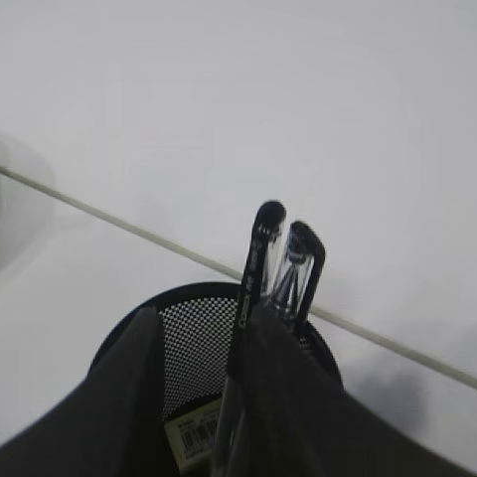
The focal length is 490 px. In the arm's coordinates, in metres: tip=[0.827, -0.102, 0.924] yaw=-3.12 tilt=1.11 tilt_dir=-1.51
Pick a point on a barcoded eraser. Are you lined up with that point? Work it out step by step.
Barcoded eraser: at (198, 433)
Where the gripper would land if it went straight down: (217, 439)
Gap right in the image ≈ -0.008 m
Gap up in the image ≈ 0.002 m
Image right, in the arm's axes = (cos(yaw), sin(yaw)) = (cos(-3.12), sin(-3.12)) = (-1.000, -0.022)
Image up, in the arm's axes = (-sin(yaw), cos(yaw)) = (0.022, -1.000)
Move = gap right × image right + gap up × image up = -0.008 × (-1.000, -0.022) + 0.002 × (0.022, -1.000) = (0.008, -0.002) m
Target = tip + move = (0.827, -0.102) + (0.008, -0.002) = (0.835, -0.104) m
Length of the move = √(0.008² + (-0.002)²) = 0.008 m
Lined up (within 0.02 m)? 0.008 < 0.02, so yes
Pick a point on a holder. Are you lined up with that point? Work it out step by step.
Holder: at (184, 290)
Where the gripper would land if it went straight down: (217, 439)
Gap right in the image ≈ -0.008 m
Gap up in the image ≈ 0.036 m
Image right, in the arm's axes = (cos(yaw), sin(yaw)) = (cos(-3.12), sin(-3.12)) = (-1.000, -0.022)
Image up, in the arm's axes = (-sin(yaw), cos(yaw)) = (0.022, -1.000)
Move = gap right × image right + gap up × image up = -0.008 × (-1.000, -0.022) + 0.036 × (0.022, -1.000) = (0.009, -0.036) m
Target = tip + move = (0.827, -0.102) + (0.009, -0.036) = (0.836, -0.138) m
Length of the move = √(0.009² + (-0.036)²) = 0.037 m
Lined up (within 0.02 m)? 0.037 ≥ 0.02, so no
